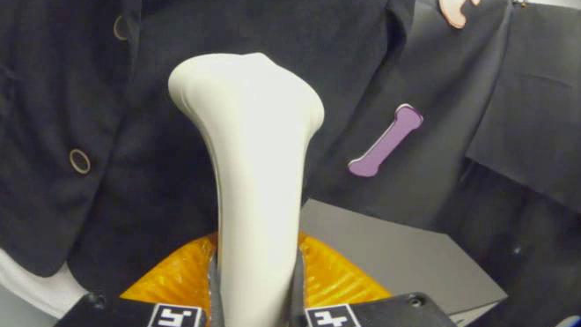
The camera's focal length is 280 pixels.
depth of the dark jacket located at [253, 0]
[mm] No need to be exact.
168 mm

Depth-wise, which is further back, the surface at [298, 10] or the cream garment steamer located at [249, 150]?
the surface at [298, 10]

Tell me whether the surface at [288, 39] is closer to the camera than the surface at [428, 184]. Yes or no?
yes

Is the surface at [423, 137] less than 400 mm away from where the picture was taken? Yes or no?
no

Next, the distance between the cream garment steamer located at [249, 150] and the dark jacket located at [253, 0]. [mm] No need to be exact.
136 mm

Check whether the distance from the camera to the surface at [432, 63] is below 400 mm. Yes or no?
no

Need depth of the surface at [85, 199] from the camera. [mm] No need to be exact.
172 mm

